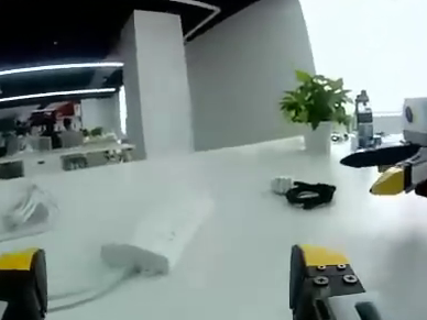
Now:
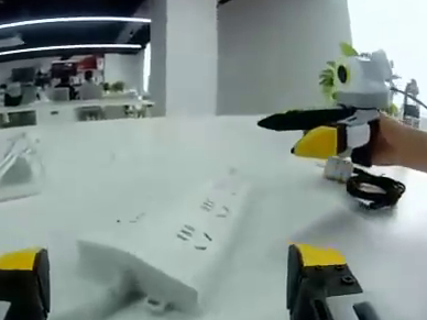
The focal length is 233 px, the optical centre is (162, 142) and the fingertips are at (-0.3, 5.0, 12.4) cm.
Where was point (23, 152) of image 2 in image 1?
[41, 199]
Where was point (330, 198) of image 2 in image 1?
[273, 205]
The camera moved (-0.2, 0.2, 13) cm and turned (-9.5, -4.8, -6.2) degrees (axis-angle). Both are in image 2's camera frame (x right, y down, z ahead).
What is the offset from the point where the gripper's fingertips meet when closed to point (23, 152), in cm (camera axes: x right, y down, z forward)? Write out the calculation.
In image 1: (41, 199)
Lens distortion: large, but it mostly cancels out here
Without the rotation = (41, 199) rotated by (9.5, 4.8, 6.2) degrees = (64, 146)
Shift in x = 64 - 23 = 41 px
Pixels from centre = 64 - 162 = -98 px
Depth = (focal length * move right - pixels from centre * move ahead) / shift = (233 * (-0.2) - (-98) * 13) / 41 = (-46.6 - (-1274)) / 41 = 1227.4 / 41 = 29.9 cm
Right of the camera ≈ -20.4 cm
Down from the camera ≈ 1.4 cm
From the fingertips = (right, down, depth) - fingertips = (-20.4, 1.4, 29.9) - (-0.3, 5.0, 12.4) = (-20.1, -3.6, 17.5) cm
Is that point where the fingertips would close? no
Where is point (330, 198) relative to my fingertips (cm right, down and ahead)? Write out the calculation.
In image 1: (273, 205)
Lens distortion: too large to triangulate
Depth by eye ≈ 24.0 cm
Right of the camera ≈ 22.0 cm
Down from the camera ≈ 7.3 cm
From the fingertips = (right, down, depth) - fingertips = (22.0, 7.3, 24.0) - (-0.3, 5.0, 12.4) = (22.3, 2.3, 11.6) cm
Is that point where the fingertips would close? no
